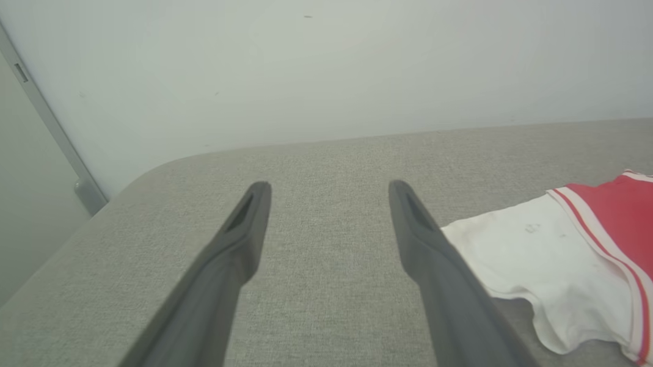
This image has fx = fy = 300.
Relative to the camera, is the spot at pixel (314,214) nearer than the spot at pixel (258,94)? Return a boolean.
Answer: True
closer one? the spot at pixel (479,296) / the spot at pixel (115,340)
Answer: Depth-wise, of the spot at pixel (479,296) and the spot at pixel (115,340), the nearer is the spot at pixel (479,296).
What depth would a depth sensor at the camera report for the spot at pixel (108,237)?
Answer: The spot at pixel (108,237) is at a depth of 33.9 centimeters.
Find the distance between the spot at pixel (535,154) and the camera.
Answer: The spot at pixel (535,154) has a depth from the camera of 33.1 centimeters.
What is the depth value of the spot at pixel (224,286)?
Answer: The spot at pixel (224,286) appears at a camera distance of 7.6 centimeters.
